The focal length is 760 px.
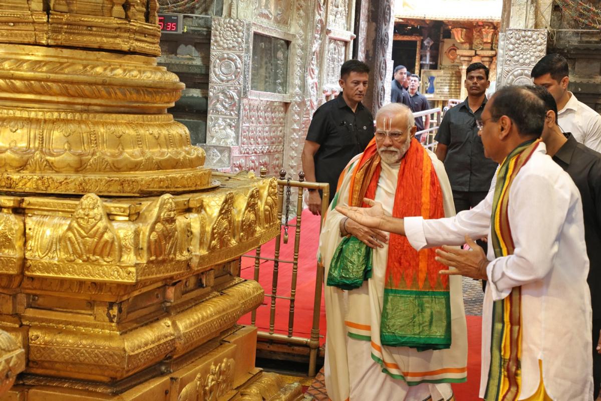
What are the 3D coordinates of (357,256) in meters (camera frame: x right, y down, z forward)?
(0.25, 0.24, 3.31)

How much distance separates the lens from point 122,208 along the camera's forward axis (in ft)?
6.63

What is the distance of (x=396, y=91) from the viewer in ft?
40.7

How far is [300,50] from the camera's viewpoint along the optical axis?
30.7 ft

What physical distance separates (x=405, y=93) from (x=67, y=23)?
1047 centimetres

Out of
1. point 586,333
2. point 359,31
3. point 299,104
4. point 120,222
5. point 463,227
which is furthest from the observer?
point 359,31

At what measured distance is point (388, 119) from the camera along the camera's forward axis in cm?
338

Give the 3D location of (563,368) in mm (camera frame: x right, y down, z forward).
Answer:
(796, 508, 2299)

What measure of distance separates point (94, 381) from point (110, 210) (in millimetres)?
490

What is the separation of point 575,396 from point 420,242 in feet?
2.50

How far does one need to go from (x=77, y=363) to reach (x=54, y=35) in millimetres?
941

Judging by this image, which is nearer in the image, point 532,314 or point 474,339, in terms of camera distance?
point 532,314

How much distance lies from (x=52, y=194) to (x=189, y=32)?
603 cm

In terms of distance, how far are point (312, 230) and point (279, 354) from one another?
420 cm

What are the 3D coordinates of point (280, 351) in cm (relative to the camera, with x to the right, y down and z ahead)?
(-11, 83, 419)

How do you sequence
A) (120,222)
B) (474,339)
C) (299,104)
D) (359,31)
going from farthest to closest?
(359,31) → (299,104) → (474,339) → (120,222)

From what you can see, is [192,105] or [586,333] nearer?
[586,333]

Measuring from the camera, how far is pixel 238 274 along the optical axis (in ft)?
9.34

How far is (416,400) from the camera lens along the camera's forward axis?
3471mm

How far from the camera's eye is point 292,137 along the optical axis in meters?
9.47

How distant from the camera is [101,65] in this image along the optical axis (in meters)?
2.23

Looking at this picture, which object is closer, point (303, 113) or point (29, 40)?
point (29, 40)

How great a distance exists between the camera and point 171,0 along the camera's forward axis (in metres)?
7.89
